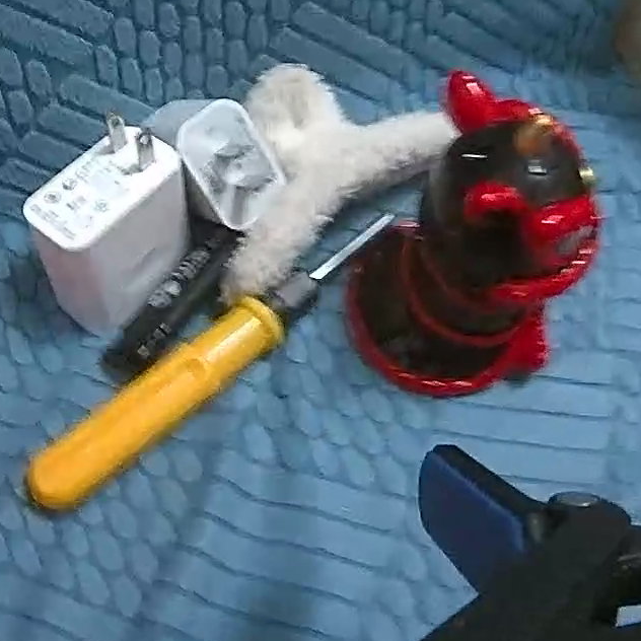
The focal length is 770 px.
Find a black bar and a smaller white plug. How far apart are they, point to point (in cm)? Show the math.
Black bar: pixel (174, 301), depth ≈ 25.8 cm
Smaller white plug: pixel (230, 159), depth ≈ 25.0 cm
Offset across the image ≈ 5.0 cm
Depth offset = 25.8 − 25.0 = 0.8 cm
Total distance = √(offset across the image² + depth offset²) = √(5.0² + 0.8²) = 5.1 cm
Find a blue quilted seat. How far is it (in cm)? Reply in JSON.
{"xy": [306, 474], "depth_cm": 23.2}
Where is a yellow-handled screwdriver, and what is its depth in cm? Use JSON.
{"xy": [159, 387], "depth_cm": 23.4}
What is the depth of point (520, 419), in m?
0.238
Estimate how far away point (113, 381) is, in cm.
25.1
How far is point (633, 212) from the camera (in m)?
0.284
